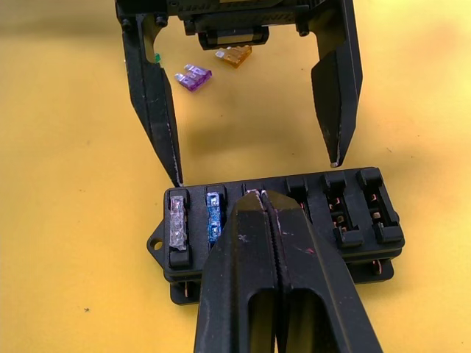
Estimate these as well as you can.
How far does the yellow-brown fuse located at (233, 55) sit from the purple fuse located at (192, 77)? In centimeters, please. 3.1
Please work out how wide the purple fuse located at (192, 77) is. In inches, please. 0.7
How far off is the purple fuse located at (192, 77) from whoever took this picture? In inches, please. 7.0
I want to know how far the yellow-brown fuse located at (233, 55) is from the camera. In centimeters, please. 18.5
